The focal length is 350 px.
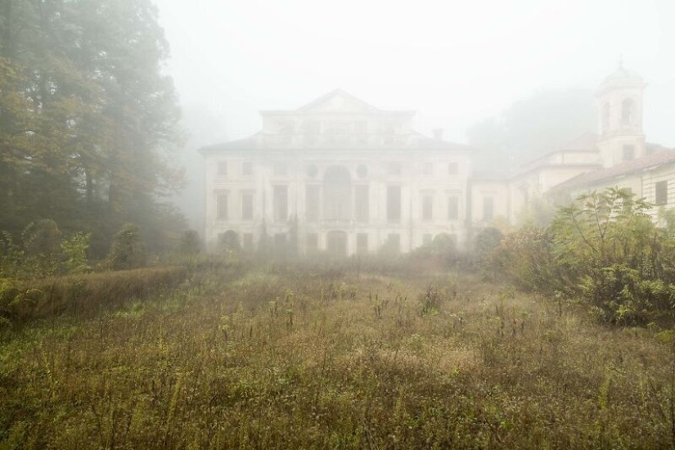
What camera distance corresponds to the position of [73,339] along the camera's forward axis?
6.34 m

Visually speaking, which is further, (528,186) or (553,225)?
(528,186)

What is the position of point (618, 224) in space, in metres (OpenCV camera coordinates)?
(6.76, -0.01, 8.38)

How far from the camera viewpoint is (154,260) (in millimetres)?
16672

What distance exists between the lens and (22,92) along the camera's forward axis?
15.7 m

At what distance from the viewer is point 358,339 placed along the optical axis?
6527 mm

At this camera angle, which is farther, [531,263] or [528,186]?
[528,186]

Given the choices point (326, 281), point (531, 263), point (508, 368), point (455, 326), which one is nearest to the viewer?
point (508, 368)

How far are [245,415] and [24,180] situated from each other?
19.0 metres

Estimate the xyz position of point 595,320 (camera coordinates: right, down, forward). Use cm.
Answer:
(570, 211, 771)

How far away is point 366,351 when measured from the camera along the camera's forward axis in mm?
5820

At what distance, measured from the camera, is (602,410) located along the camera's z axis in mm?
3922

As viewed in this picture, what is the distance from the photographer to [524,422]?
384 cm

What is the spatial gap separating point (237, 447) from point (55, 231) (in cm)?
1472

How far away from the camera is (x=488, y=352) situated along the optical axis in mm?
5785

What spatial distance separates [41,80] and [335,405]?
2221cm

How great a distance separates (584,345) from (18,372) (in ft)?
29.1

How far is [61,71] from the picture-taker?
1725cm

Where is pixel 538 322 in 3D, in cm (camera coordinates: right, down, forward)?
(443, 215, 769)

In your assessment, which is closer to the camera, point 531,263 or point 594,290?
point 594,290

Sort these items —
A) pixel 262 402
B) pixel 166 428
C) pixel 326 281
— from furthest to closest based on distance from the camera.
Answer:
pixel 326 281 → pixel 262 402 → pixel 166 428

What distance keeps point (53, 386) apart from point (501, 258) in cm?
1559

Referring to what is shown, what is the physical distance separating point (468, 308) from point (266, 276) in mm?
8887
